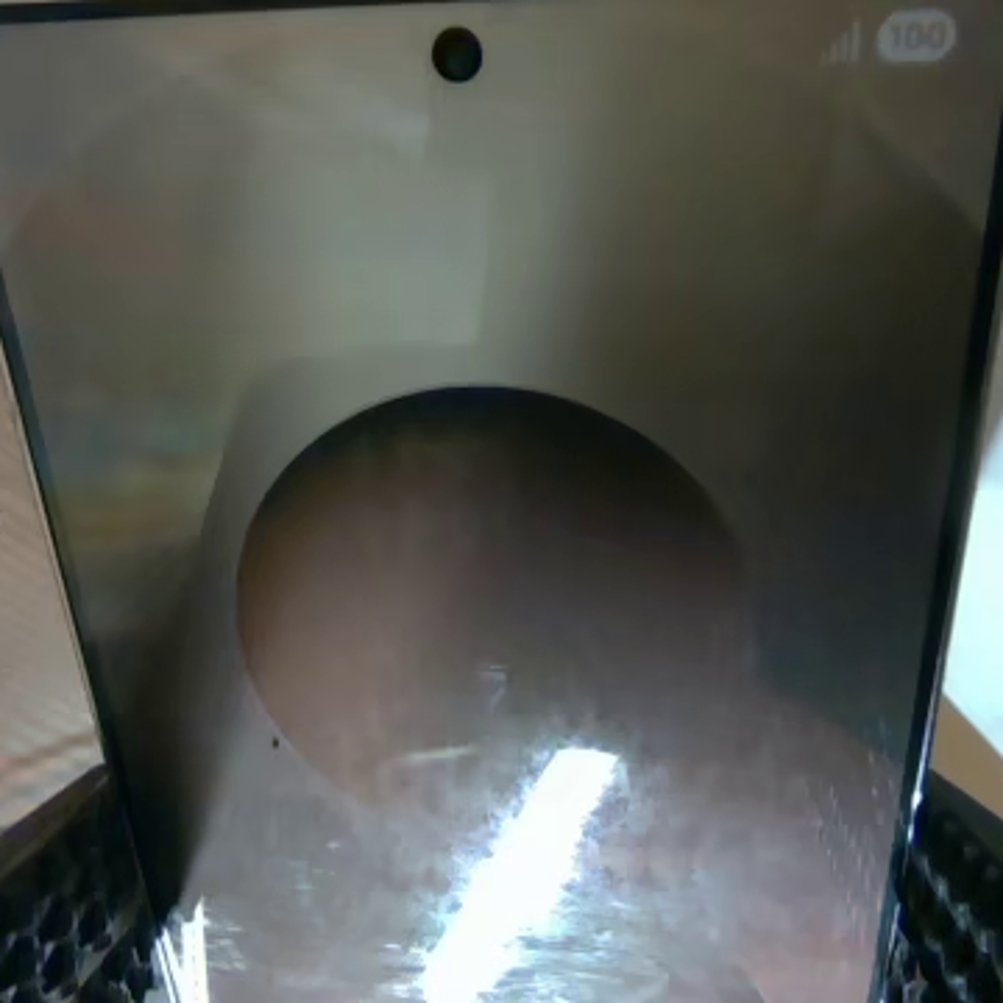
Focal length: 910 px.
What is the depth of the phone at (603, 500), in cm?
8.0
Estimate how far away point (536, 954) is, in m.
0.098
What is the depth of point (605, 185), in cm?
6.9
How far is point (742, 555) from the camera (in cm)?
8.0
